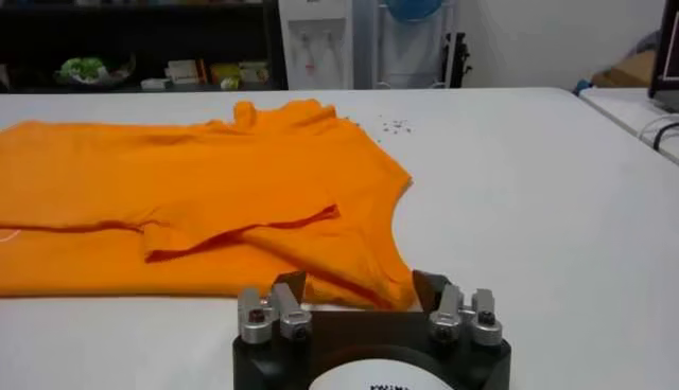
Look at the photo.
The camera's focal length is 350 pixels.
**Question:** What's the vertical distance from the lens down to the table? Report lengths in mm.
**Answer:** 190 millimetres

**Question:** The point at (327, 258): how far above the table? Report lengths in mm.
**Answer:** 15 millimetres

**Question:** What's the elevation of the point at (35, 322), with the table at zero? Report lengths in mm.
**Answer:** 0 millimetres

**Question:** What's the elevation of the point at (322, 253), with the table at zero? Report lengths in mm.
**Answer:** 15 millimetres

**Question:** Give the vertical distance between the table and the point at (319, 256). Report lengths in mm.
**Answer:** 15 millimetres

